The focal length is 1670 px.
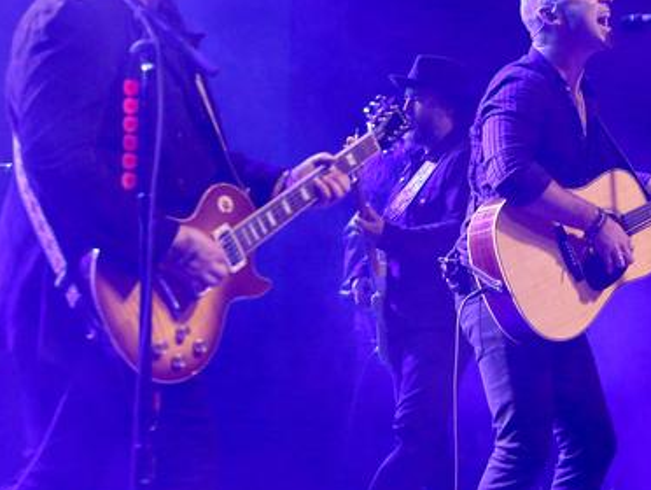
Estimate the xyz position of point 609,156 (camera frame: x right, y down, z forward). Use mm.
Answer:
(1014, -315, 5899)

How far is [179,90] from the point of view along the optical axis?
14.0 feet

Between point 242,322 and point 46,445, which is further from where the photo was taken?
point 242,322

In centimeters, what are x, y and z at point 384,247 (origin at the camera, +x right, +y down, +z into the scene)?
(25, 1, 700)

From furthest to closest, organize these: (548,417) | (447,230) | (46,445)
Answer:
(447,230)
(548,417)
(46,445)

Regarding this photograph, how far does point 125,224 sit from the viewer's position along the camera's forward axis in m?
4.01

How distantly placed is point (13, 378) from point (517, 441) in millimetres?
2980

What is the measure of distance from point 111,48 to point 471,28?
5204mm

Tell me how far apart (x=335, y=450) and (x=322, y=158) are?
488 centimetres

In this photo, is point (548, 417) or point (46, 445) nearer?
point (46, 445)

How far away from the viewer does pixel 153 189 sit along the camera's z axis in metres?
3.78

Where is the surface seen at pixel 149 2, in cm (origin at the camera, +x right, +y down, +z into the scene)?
(-46, -63, 437)

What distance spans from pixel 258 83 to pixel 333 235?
945 mm

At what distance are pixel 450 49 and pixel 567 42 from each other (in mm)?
3293

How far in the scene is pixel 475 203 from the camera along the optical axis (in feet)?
19.3

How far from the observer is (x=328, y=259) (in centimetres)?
934

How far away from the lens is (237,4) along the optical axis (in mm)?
9328

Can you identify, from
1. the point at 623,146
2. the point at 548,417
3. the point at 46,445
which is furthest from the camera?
the point at 623,146

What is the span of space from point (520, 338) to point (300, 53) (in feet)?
13.1

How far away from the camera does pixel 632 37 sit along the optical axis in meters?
8.95

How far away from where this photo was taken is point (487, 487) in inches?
220

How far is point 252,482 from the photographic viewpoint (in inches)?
367
